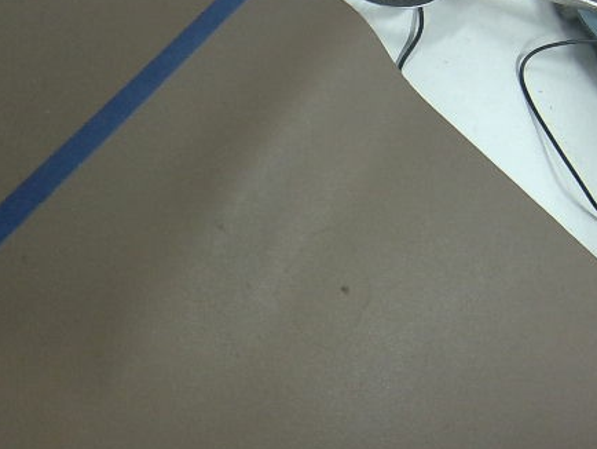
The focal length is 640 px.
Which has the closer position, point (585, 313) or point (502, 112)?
point (585, 313)

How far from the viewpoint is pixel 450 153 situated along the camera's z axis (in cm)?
32.9

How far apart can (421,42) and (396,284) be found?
11.13 inches

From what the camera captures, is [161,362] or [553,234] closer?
[161,362]

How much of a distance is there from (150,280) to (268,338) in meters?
0.052

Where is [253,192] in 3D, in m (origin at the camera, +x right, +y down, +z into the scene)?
(-0.019, -0.014, 0.269)

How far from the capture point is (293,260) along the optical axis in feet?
0.876

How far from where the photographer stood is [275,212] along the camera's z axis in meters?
0.271

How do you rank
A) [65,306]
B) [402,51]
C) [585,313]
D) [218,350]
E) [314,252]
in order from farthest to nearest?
1. [402,51]
2. [585,313]
3. [314,252]
4. [218,350]
5. [65,306]

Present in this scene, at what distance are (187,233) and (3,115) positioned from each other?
81 mm

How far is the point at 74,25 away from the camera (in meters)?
0.254

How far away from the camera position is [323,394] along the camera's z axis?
0.837 feet

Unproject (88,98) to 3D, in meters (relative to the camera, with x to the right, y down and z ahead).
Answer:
(-0.083, -0.050, 0.247)

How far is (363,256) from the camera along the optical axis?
28.5 cm

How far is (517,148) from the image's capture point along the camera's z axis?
0.519m

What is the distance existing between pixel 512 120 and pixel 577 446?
0.957 ft

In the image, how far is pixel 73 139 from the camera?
239 millimetres

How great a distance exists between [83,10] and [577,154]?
0.435 meters

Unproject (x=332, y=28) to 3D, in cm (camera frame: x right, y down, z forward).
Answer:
(1.7, -9.8, 31.8)

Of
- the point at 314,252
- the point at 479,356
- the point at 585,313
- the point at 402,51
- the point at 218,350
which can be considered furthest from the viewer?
the point at 402,51

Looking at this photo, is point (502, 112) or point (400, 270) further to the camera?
point (502, 112)

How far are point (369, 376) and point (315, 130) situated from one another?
0.111 m

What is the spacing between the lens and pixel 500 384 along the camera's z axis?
0.974ft
